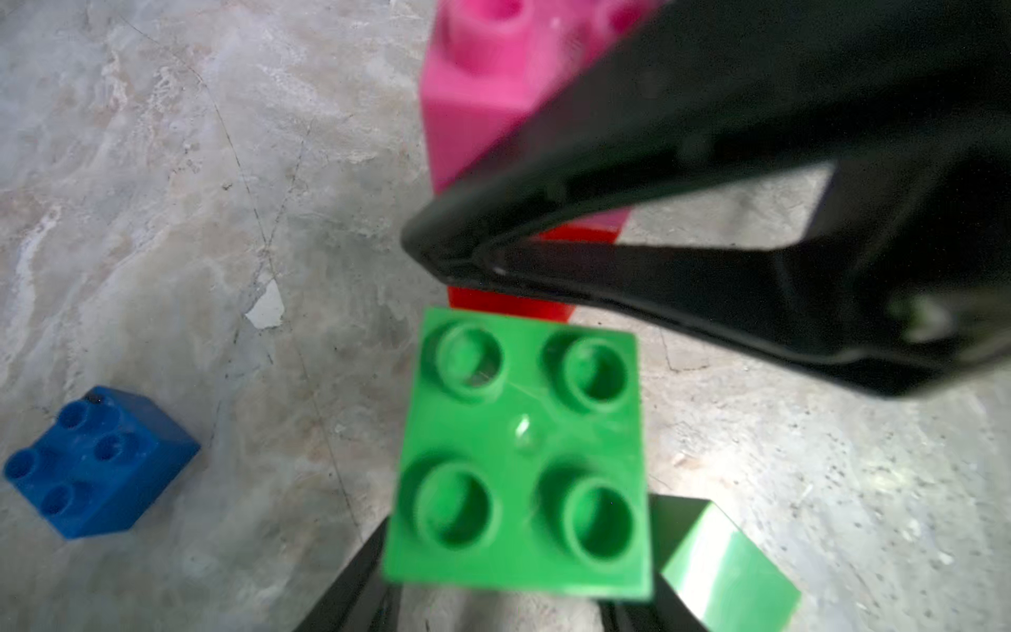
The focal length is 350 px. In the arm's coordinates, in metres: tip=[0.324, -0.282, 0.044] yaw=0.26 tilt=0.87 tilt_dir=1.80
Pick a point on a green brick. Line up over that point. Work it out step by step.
Green brick: at (520, 454)
Going straight down, the gripper lands at: (499, 523)
Gap right in the image ≈ 0.000 m
Gap up in the image ≈ 0.013 m
Image right, in the arm's axes = (cos(yaw), sin(yaw)) = (cos(0.26), sin(0.26)) = (0.966, 0.257)
Image up, in the arm's axes = (-sin(yaw), cos(yaw)) = (-0.257, 0.966)
Move = gap right × image right + gap up × image up = 0.000 × (0.966, 0.257) + 0.013 × (-0.257, 0.966) = (-0.003, 0.013) m
New position = tip + move = (0.324, -0.282) + (-0.003, 0.013) = (0.321, -0.269) m
Length of the move = √((-0.003)² + 0.013²) = 0.013 m
Lined up before moving (within 0.02 m)? 0.013 < 0.02, so yes
